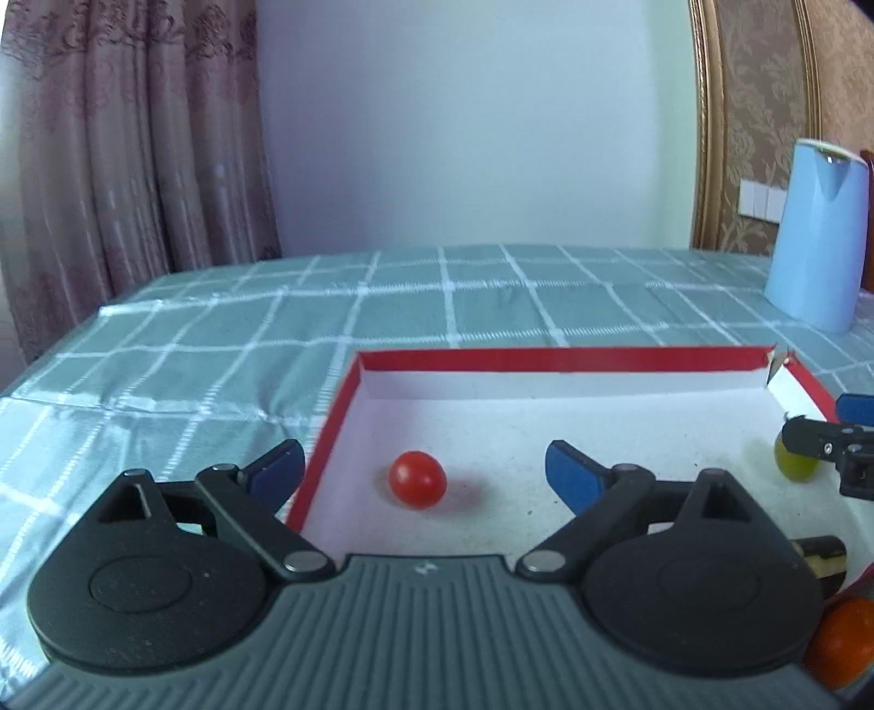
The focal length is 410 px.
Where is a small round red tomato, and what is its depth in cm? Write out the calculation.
Pixel: (417, 477)
Endpoints: (398, 499), (436, 461)
Apparent size = √((436 - 398)² + (499 - 461)²) = 54 px
True size ≈ 2.5 cm
Depth = focal length × true size / apparent size = 410 × 2.5 / 54 = 19.0 cm
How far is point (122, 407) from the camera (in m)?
0.257
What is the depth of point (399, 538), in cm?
16.9
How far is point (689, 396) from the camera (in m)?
0.240
